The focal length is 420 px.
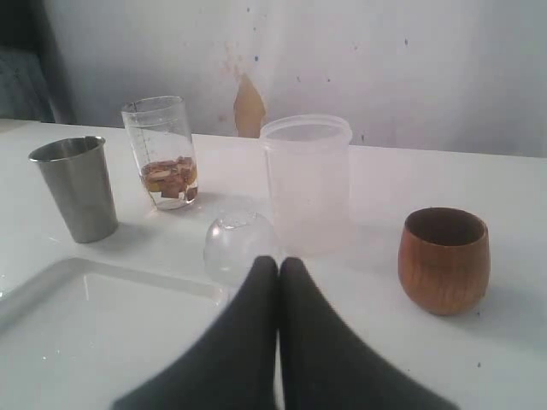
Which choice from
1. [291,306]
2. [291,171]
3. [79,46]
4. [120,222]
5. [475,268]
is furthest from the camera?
[79,46]

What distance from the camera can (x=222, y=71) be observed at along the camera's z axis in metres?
1.014

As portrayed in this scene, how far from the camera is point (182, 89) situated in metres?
1.094

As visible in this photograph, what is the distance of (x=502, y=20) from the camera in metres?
0.703

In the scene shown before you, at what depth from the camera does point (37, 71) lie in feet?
4.086

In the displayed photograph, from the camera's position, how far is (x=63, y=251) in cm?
54.8

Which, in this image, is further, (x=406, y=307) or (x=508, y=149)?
(x=508, y=149)

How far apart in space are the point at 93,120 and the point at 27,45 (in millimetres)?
262

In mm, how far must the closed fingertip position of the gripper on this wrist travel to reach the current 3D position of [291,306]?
32

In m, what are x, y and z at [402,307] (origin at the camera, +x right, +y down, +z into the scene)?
(0.121, 0.112, 0.395)

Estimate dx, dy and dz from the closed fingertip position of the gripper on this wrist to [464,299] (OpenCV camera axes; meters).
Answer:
(0.161, 0.061, 0.239)

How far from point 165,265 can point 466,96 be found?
616 millimetres

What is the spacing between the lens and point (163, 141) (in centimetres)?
55.8

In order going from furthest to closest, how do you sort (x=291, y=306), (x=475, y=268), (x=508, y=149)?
1. (x=508, y=149)
2. (x=475, y=268)
3. (x=291, y=306)

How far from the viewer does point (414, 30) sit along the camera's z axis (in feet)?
2.533

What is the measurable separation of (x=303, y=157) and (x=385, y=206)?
19.3cm

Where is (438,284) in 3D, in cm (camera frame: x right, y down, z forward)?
(14.0, 8.3, 35.9)

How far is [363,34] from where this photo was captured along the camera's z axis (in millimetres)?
818

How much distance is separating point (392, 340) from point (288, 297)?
0.998 feet

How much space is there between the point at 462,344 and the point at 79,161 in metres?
0.446

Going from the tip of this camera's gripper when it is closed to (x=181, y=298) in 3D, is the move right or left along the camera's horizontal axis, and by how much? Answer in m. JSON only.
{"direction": "left", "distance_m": 0.095}

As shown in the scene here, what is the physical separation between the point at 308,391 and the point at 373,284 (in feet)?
1.270

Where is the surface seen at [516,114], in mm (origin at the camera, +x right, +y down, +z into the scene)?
(434, -128, 756)

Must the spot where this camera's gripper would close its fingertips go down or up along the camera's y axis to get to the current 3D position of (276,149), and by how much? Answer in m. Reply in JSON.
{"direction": "up", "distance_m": 0.073}

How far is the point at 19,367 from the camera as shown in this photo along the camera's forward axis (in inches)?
14.71

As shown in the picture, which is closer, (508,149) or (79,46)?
(508,149)
